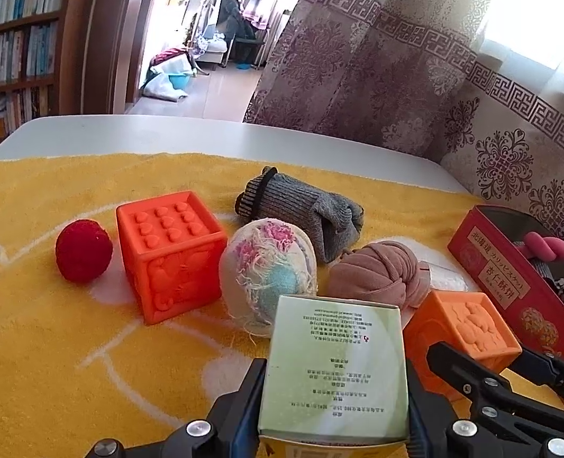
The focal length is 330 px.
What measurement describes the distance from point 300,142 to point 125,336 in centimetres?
38.9

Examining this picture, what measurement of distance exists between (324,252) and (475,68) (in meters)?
0.540

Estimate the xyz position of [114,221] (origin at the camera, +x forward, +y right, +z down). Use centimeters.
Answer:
(24.2, -13.7, -1.0)

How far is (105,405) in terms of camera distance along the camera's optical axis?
129 mm

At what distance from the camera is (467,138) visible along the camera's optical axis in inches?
20.77

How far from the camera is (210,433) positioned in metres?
0.069

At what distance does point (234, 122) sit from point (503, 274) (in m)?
0.426

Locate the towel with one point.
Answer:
(10, 385)

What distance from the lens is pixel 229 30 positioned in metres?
3.433

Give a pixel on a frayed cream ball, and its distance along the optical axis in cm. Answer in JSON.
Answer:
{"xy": [270, 274], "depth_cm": 15.1}

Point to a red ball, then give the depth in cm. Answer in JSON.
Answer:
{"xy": [83, 250], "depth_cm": 17.3}

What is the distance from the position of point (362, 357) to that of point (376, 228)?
23.8cm

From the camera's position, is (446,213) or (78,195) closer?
(78,195)

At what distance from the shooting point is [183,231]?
17.5cm

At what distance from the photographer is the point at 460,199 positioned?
0.468 meters

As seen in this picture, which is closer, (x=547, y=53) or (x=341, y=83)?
(x=547, y=53)

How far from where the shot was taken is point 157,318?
0.177 meters

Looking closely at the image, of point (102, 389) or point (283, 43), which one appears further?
point (283, 43)

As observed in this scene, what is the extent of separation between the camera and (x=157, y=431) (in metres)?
0.126

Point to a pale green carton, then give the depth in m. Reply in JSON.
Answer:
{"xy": [336, 369], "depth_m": 0.090}

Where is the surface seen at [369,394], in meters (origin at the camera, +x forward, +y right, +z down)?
(0.083, 0.025, 0.048)
